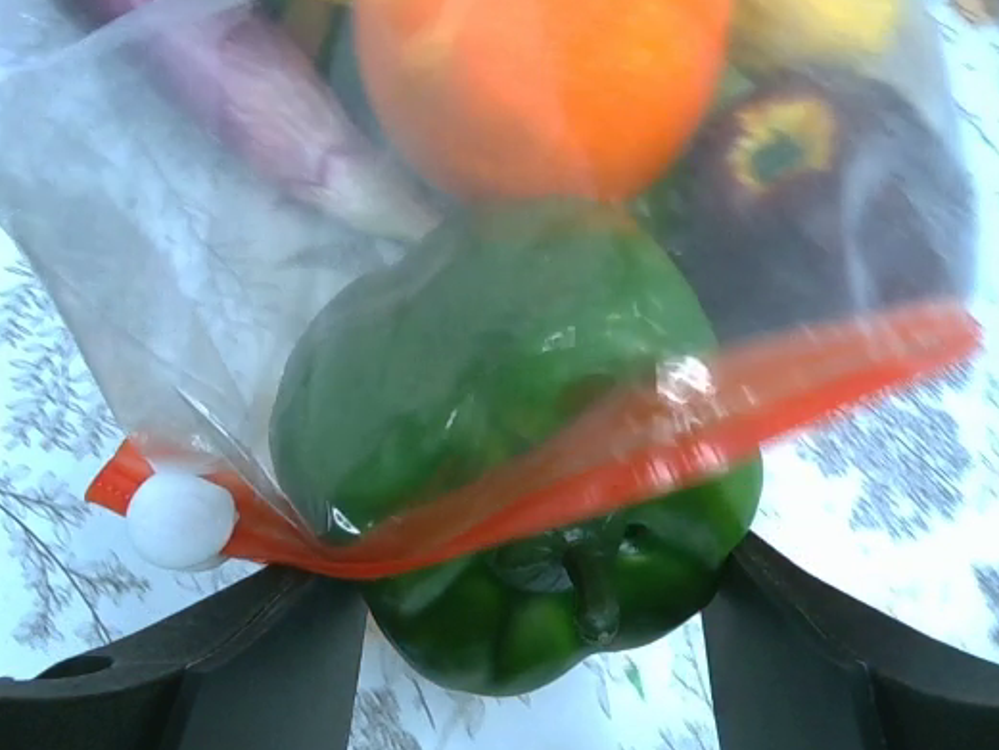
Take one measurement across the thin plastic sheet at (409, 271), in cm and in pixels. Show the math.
Physical size ≈ 28.8 cm
Edge pixels: (37, 271), (973, 271)
Size in pixels = 973 − 37 = 936 px
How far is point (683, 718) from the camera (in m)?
0.223
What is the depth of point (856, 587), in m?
0.234
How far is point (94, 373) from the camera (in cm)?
20.7
